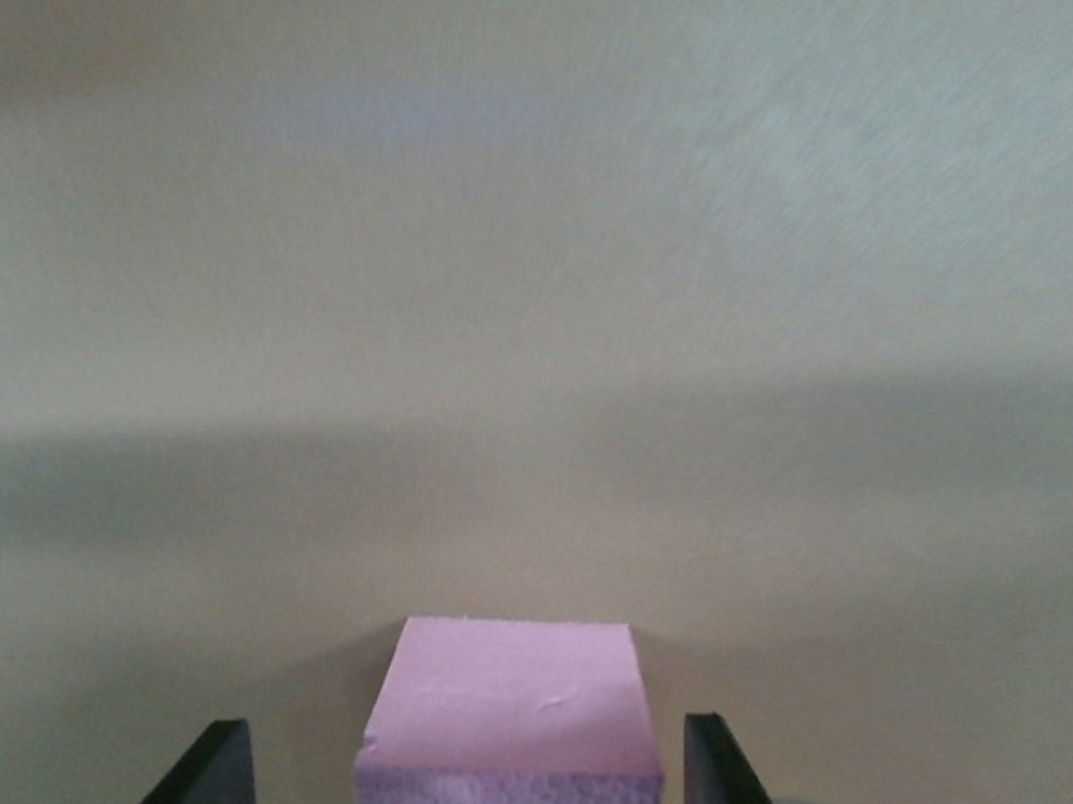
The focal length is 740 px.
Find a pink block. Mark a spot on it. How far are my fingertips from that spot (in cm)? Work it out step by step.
Where the fingertips would meet: at (471, 725), depth ~ 16.4 cm
Pink block: at (507, 742), depth ~ 14.6 cm
Ahead = object depth - fingertip depth = 14.6 - 16.4 = -1.8 cm
Right of the fingertips ~ 0.8 cm
Down from the fingertips ~ -0.3 cm
Distance = sqrt(ahead**2 + right**2 + down**2) = sqrt((-1.8)**2 + 0.8**2 + (-0.3)**2) = 2.0 cm
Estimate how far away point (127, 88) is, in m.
0.17
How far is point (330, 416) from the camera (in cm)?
18.7
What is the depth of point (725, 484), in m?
0.19
